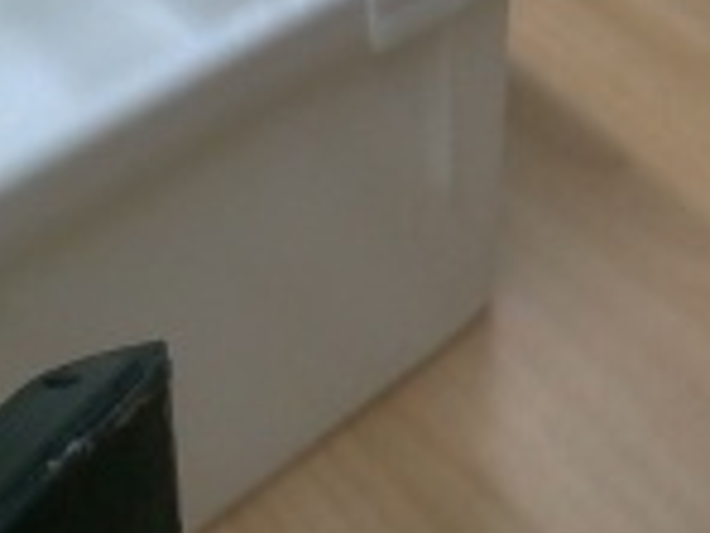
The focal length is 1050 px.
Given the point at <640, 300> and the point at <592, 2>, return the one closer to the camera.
the point at <640, 300>
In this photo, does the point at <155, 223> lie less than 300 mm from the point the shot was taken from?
yes
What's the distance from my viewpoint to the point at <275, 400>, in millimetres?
226 mm
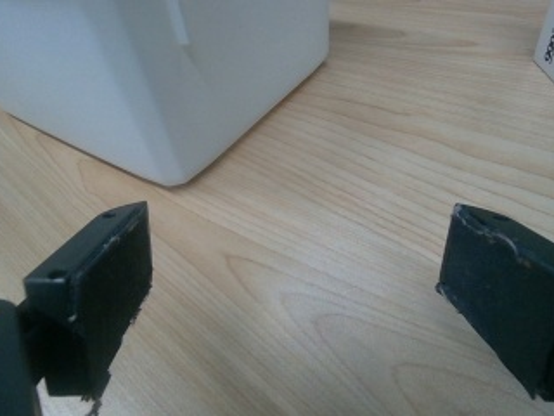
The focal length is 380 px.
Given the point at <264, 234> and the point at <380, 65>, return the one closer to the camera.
the point at <264, 234>
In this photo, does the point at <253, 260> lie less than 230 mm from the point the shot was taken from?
yes
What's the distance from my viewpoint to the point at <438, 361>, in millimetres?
121 mm
